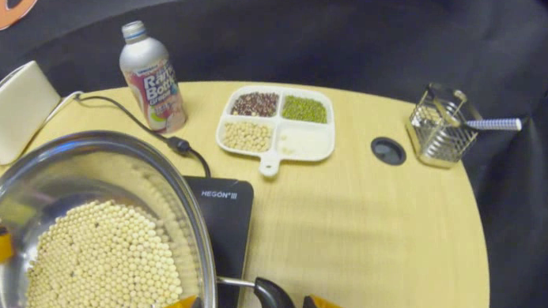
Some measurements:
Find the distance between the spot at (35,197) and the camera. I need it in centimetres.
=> about 16.1 cm
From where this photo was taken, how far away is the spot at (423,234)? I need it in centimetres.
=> about 25.3 cm
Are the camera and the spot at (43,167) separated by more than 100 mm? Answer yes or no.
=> yes
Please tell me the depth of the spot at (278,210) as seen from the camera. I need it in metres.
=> about 0.270 m
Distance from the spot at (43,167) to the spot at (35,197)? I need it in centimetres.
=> about 3.7 cm
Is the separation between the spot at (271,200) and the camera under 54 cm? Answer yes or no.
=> yes
